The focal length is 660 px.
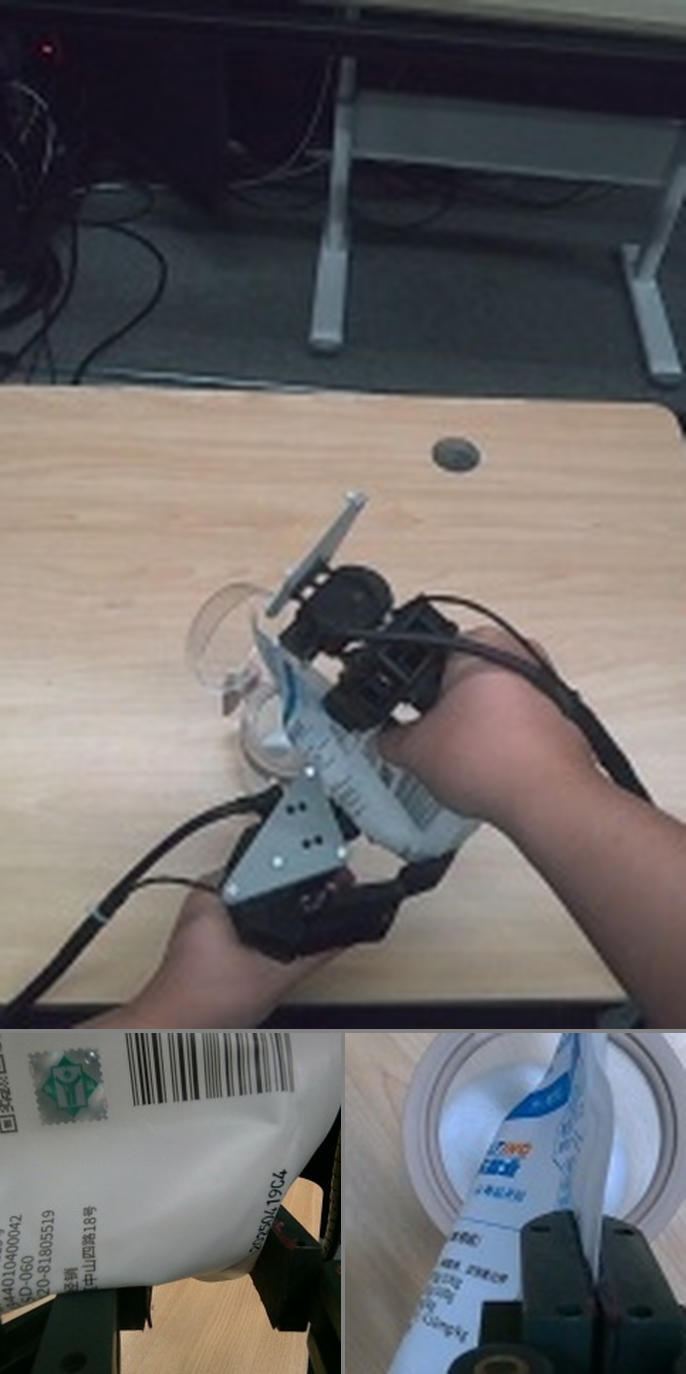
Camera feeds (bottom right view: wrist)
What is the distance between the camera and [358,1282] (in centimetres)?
26.3

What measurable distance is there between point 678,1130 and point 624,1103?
17mm

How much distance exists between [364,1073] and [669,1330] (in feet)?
0.703

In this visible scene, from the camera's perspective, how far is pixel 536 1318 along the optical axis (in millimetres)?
80

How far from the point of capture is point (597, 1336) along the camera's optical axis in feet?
0.271

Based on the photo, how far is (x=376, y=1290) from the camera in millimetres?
263

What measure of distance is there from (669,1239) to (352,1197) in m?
0.129

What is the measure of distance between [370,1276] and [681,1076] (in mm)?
148

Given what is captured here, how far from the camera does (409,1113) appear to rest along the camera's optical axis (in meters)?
0.173

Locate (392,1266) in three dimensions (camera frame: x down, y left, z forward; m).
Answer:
(0.026, 0.050, 0.263)

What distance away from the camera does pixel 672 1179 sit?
176 millimetres

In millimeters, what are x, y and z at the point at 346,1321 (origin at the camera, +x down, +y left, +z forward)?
(48, 68, 262)

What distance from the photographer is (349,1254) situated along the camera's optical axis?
0.263 meters

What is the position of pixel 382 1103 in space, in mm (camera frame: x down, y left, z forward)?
(-39, 53, 266)

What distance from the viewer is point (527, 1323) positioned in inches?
3.16

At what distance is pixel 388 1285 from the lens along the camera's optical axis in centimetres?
26.3
